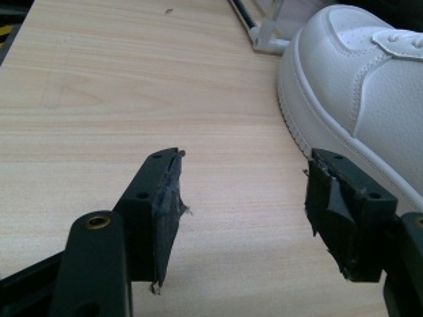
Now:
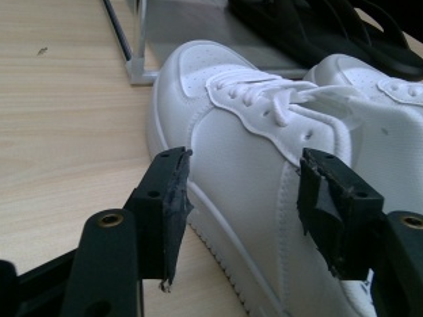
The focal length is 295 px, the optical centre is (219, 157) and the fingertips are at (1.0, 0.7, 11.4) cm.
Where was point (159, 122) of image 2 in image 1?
[305, 78]
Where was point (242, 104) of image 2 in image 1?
out of view
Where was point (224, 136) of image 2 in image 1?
[411, 85]
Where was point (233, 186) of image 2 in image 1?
out of view
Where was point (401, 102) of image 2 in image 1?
out of view
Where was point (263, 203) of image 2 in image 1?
out of view
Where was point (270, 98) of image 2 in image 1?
out of view
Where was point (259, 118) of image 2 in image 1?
out of view
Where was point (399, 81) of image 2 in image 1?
out of view
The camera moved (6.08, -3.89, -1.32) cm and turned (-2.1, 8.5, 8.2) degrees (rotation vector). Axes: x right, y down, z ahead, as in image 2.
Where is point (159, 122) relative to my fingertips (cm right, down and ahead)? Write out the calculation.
In image 1: (305, 78)
Lens distortion: small
With the camera's turn undone = (305, 78) rotated by (2.1, -8.5, -8.2) degrees = (247, 61)
Disparity in x = 247 − 159 = 88 px
Pixels from centre = 247 − 219 = 28 px
Depth = (focal length × move right − pixels from centre × move ahead) ÷ disparity = (295 × 6.08 − 28 × (-1.32)) ÷ 88 = (1793.6 − (-36.96)) ÷ 88 = 1830.56 ÷ 88 = 20.8 cm
Right of the camera = (x − centre x) × depth ÷ focal length = (159 − 219) × 20.8 ÷ 295 = -4.2 cm
Down from the camera = (y − centre y) × depth ÷ focal length = (122 − 157) × 20.8 ÷ 295 = -2.5 cm
From the fingertips = (right, down, depth) − fingertips = (-4.2, -2.5, 20.8) − (1.0, 0.7, 11.4) = (-5.2, -3.2, 9.4) cm
Would the fingertips close on that exact spot? no
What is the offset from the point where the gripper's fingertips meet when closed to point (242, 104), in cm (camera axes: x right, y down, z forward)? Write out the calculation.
In image 1: out of view, so can't triangulate
Depth by eye ≈ 16.1 cm
Right of the camera = (x − centre x) × depth ÷ focal length = (242 − 219) × 16.1 ÷ 295 = 1.3 cm
Down from the camera = (y − centre y) × depth ÷ focal length = (104 − 157) × 16.1 ÷ 295 = -2.9 cm
From the fingertips = (right, down, depth) − fingertips = (1.3, -2.9, 16.1) − (1.0, 0.7, 11.4) = (0.3, -3.6, 4.7) cm
Would the fingertips close on that exact spot? no
